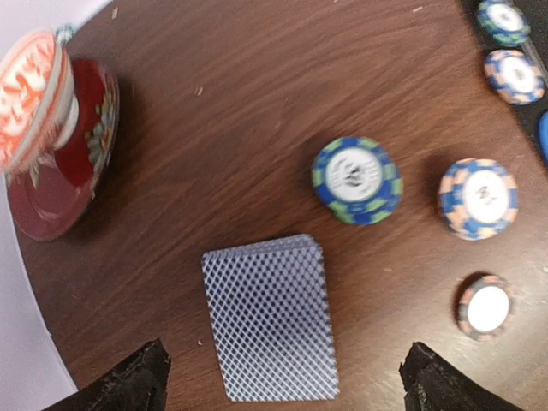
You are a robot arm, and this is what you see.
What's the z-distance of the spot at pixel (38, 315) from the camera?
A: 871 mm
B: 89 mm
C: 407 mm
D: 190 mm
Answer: D
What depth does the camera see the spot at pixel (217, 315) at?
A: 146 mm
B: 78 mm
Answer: A
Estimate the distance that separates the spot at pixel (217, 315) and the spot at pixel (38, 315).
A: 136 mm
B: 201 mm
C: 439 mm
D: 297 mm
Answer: B
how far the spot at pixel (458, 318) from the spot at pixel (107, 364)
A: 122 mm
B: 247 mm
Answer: B
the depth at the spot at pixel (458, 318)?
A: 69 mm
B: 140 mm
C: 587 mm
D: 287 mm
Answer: B
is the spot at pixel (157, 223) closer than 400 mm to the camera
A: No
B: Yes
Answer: B
